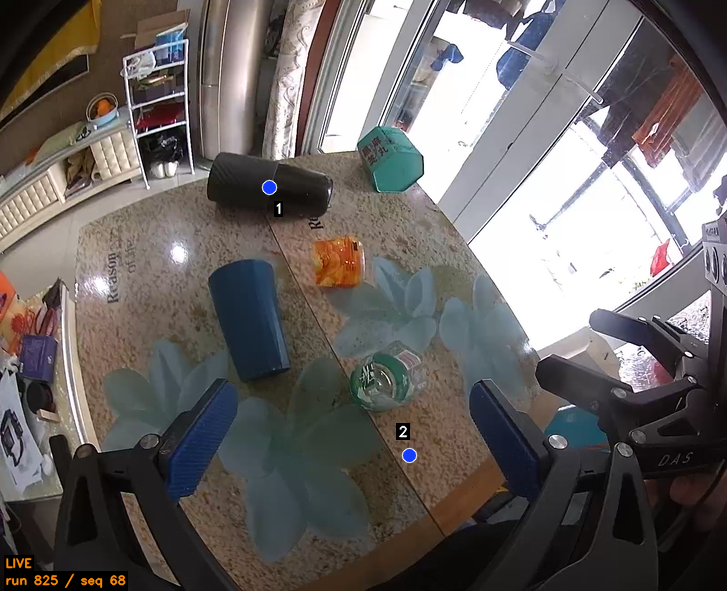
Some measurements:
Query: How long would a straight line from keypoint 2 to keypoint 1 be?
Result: Around 39.0 cm.
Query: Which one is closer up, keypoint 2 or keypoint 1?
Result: Keypoint 2 is the nearer one.
